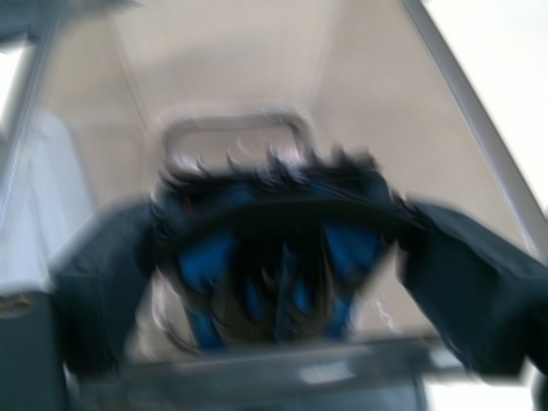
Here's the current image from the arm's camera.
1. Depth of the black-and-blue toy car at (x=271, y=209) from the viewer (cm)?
7.9
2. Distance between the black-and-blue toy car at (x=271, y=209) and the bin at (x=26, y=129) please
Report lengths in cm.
9.6
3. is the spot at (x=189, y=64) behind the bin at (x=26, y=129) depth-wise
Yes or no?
Yes
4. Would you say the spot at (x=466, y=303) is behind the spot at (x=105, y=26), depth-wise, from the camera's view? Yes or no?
No
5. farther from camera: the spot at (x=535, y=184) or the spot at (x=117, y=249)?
spot at (x=535, y=184)
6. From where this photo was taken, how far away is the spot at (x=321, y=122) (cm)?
29.4
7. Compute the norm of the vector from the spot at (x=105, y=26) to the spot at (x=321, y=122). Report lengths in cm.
16.4
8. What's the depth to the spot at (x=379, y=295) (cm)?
23.5
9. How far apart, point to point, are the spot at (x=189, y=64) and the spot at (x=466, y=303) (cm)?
24.6
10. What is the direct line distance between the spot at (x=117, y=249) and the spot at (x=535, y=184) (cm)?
31.2
